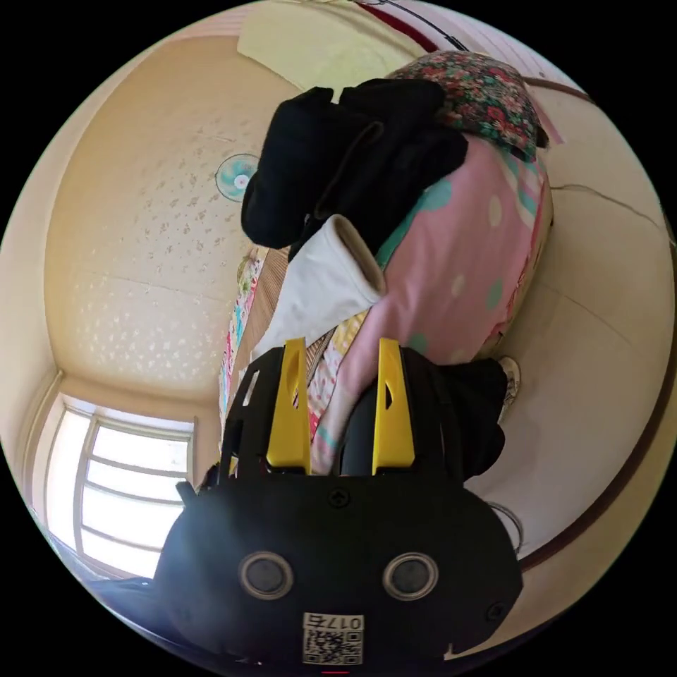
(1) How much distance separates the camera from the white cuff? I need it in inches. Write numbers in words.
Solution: Ten inches
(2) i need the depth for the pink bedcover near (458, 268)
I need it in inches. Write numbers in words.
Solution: Nine inches
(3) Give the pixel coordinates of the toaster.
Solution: Toaster not found
